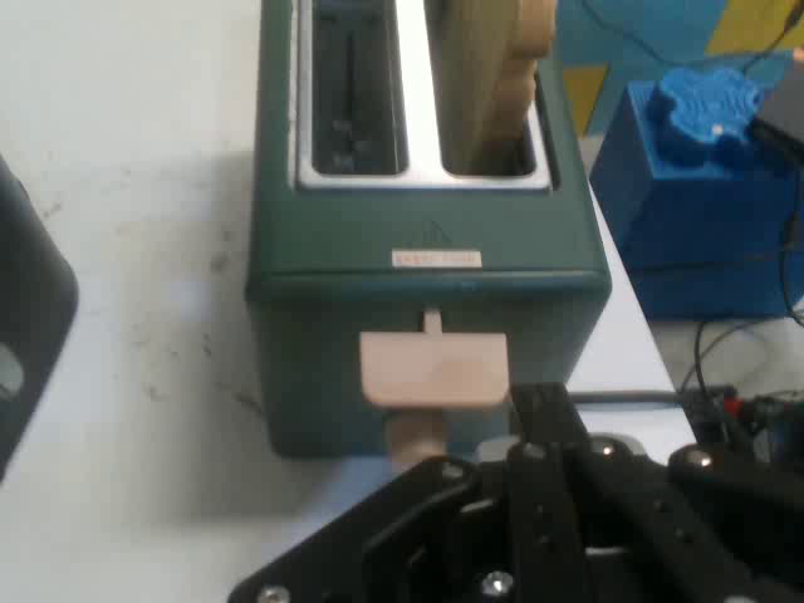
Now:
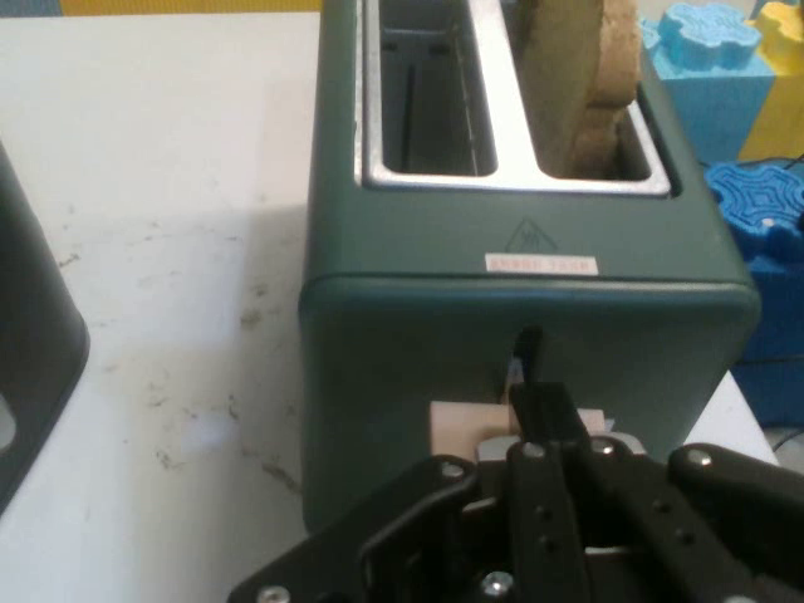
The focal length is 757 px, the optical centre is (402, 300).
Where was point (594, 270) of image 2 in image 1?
[479, 263]
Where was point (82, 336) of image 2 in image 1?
[72, 285]
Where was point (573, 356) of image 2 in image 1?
[467, 326]
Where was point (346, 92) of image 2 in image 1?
[280, 97]
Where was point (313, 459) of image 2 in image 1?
[270, 401]
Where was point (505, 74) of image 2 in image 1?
[421, 71]
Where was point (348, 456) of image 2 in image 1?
[298, 399]
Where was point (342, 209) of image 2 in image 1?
[277, 213]
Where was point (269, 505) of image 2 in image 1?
[241, 428]
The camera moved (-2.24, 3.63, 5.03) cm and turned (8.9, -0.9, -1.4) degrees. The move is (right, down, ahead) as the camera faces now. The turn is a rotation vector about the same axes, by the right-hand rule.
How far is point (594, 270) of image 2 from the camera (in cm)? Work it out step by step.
Match in image 1: (479, 263)
Lens distortion: small
Corrected for the turn = (479, 263) rotated by (-8.9, 0.9, 1.4) degrees = (491, 383)
Disparity in y = 383 − 270 = 113 px
Pixels from centre = 383 − 300 = 83 px
Depth = (focal length × move down − pixels from centre × move ahead) / disparity = (757 × 3.63 − 83 × 5.03) / 113 = (2747.91 − 417.49) / 113 = 2330.42 / 113 = 20.6 cm
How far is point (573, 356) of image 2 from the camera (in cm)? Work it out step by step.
Match in image 1: (467, 326)
Lens distortion: small
Corrected for the turn = (467, 326) rotated by (-8.9, 0.9, 1.4) degrees = (478, 447)
Disparity in x = 478 − 573 = -95 px
Pixels from centre = 478 − 402 = 76 px
Depth = (focal length × move right − pixels from centre × move ahead) / disparity = (757 × (-2.24) − 76 × 5.03) / (-95) = (-1695.68 − 382.28) / (-95) = -2077.96 / (-95) = 21.9 cm
